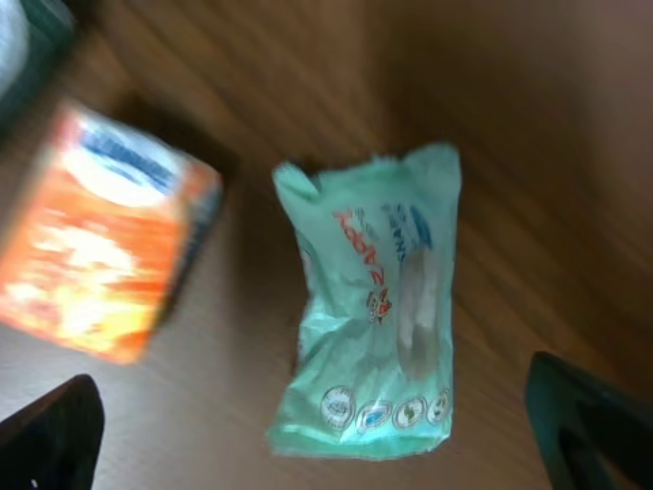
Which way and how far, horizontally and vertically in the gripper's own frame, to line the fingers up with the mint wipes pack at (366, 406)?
Right: 2.3cm / down: 4.5cm

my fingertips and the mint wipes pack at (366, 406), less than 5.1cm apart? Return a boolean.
False

